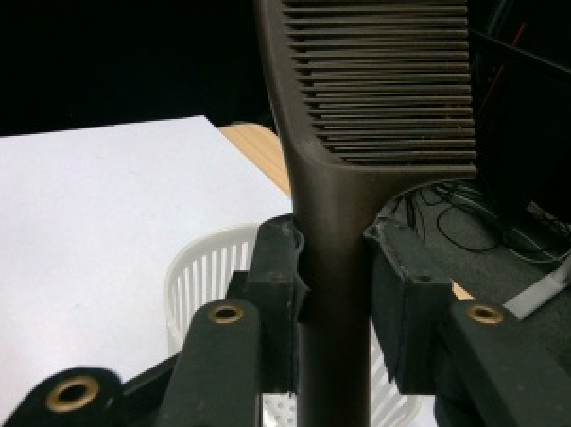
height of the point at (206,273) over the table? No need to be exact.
7 cm
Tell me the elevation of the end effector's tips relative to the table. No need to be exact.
18 cm
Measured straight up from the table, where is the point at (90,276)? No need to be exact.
0 cm
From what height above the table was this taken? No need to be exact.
25 cm
